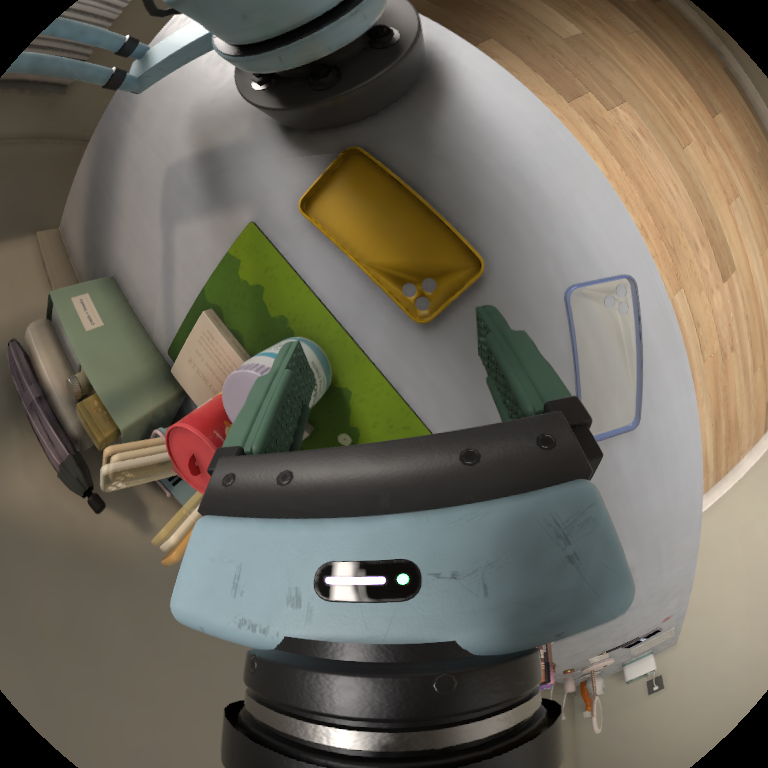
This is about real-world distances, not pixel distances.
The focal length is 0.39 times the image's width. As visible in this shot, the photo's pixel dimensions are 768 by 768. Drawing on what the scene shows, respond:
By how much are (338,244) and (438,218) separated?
7.9 cm

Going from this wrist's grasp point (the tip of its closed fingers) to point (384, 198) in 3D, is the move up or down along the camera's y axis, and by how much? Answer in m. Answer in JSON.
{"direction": "up", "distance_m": 0.123}

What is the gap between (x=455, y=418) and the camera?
25.9 centimetres

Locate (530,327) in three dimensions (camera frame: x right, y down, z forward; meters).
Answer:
(0.118, -0.045, 0.215)

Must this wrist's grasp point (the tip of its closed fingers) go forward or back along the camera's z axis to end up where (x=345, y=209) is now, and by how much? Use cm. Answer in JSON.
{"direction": "forward", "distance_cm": 5.4}

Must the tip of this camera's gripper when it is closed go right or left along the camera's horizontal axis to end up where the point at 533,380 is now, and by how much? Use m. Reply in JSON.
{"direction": "right", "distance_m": 0.045}

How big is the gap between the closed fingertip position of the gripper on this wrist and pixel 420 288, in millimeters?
91

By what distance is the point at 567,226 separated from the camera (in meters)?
0.177

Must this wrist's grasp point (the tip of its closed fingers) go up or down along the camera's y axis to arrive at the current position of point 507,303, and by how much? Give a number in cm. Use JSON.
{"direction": "up", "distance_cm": 4.3}

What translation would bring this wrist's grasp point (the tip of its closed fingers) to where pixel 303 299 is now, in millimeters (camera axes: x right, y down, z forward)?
(-72, -53, 89)

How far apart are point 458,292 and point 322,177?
0.473 ft

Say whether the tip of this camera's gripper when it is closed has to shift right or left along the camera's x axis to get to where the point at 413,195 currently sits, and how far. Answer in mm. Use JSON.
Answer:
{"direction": "right", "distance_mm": 19}

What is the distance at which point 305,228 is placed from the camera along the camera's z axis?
0.718 feet

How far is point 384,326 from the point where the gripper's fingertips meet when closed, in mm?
92

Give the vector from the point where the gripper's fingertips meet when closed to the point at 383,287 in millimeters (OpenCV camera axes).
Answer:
(-4, -54, 66)

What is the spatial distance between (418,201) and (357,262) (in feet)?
0.222

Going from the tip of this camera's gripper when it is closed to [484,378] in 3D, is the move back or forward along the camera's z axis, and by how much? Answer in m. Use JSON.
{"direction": "forward", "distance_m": 0.087}

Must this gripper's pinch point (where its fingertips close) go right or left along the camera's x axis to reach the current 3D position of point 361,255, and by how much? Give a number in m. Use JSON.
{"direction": "left", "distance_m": 0.021}

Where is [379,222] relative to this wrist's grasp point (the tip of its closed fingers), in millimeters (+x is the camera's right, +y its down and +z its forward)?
(-7, -105, 54)

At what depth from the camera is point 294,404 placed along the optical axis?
0.133 m
